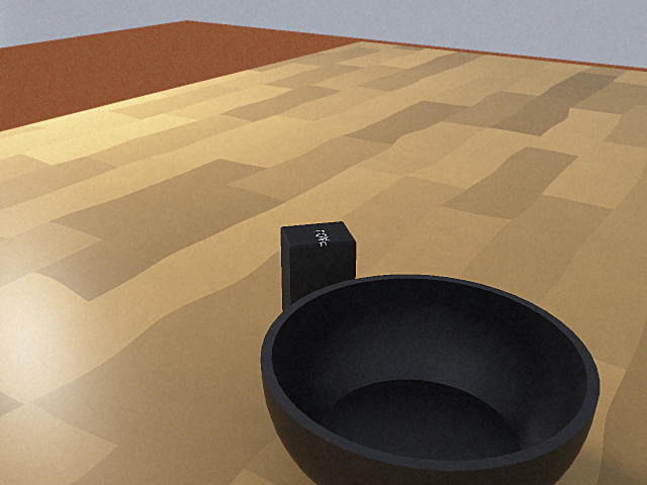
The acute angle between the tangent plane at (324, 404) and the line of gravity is 43 degrees.
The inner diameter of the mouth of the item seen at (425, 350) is 10.1 centimetres.
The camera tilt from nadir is 65 degrees.
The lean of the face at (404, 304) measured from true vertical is 10 degrees.
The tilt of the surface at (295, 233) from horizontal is 0 degrees.
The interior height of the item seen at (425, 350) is 3.8 centimetres.
